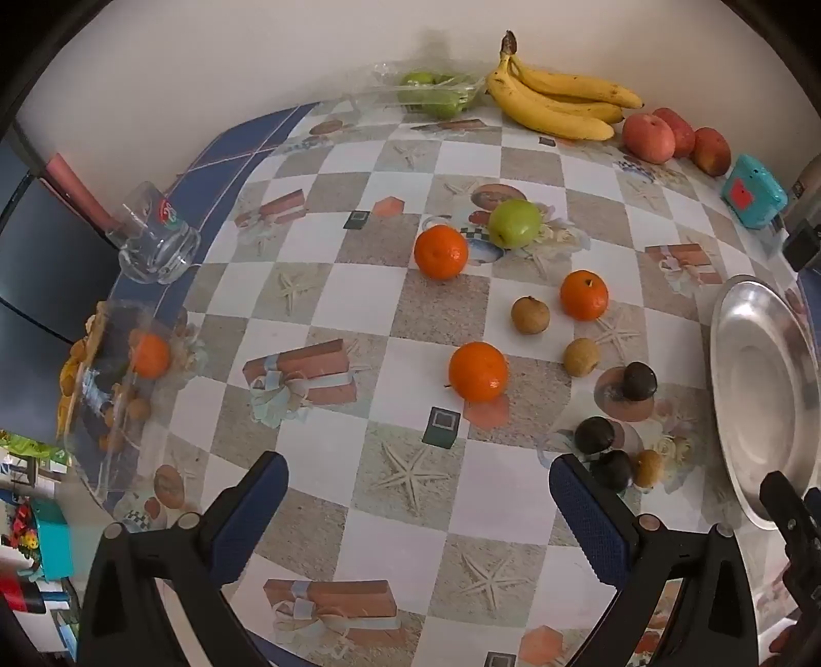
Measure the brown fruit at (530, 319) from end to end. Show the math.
Real size ≈ 2.5 cm
Edges: (530, 296), (530, 334)
Size in pixels = 334 - 296 = 38 px
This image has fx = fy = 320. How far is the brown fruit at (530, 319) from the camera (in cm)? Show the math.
Depth = focal length × real size / size in pixels = 320 × 2.5 / 38 = 21.1 cm
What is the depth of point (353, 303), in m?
0.244
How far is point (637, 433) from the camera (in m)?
0.179
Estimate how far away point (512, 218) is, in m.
0.213
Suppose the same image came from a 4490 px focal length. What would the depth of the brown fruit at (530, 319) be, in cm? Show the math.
Depth = focal length × real size / size in pixels = 4490 × 2.5 / 38 = 295.4 cm
